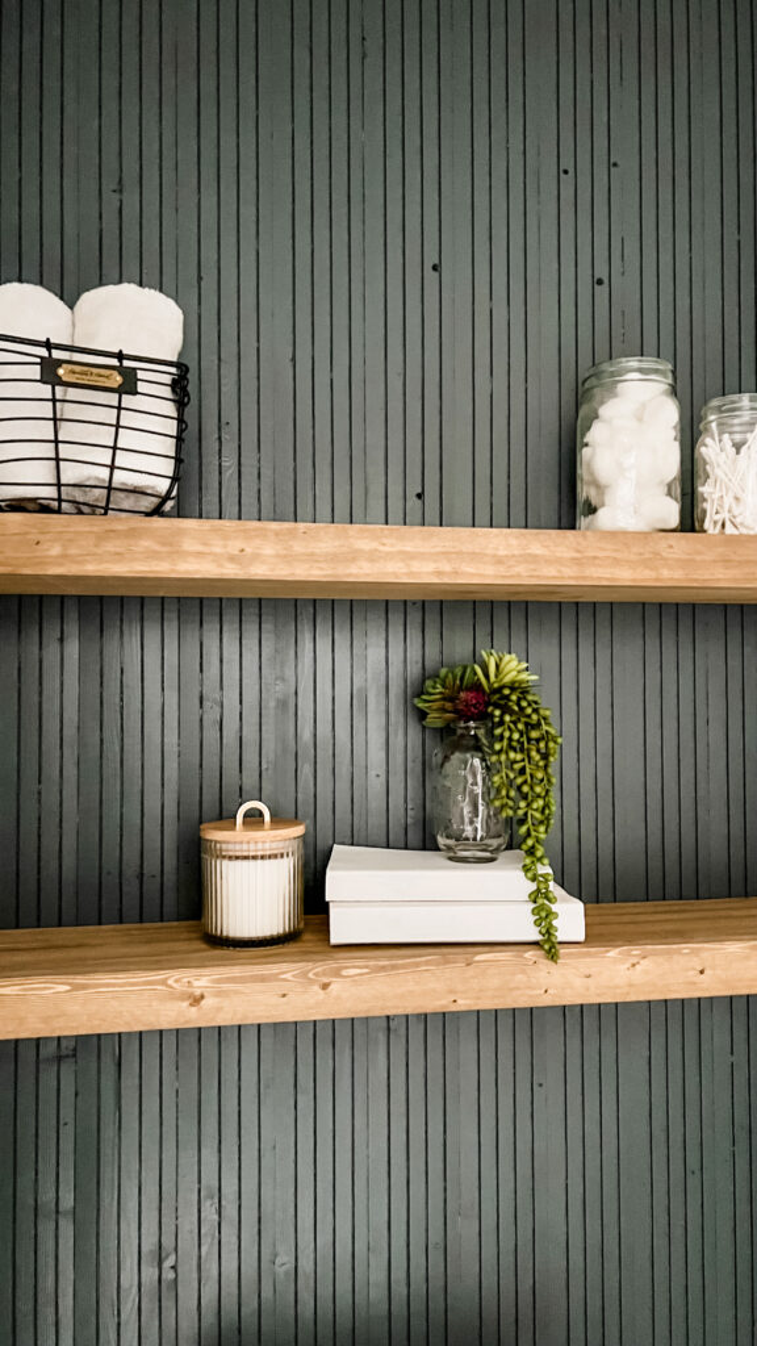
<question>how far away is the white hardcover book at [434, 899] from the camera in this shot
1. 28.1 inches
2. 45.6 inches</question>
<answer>2</answer>
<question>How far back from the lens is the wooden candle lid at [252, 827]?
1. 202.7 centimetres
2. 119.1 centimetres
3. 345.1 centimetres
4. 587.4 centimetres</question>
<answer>2</answer>
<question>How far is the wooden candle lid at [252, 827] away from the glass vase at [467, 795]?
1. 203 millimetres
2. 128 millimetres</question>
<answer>1</answer>
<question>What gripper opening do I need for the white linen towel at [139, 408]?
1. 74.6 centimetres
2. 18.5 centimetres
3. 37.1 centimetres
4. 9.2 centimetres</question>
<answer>4</answer>
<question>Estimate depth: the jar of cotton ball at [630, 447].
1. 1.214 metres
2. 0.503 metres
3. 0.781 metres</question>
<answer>1</answer>
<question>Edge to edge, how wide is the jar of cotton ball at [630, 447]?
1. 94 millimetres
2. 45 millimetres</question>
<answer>1</answer>
